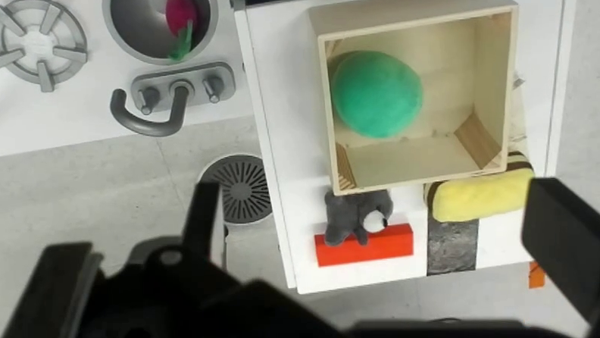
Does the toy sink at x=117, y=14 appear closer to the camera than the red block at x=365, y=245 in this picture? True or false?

false

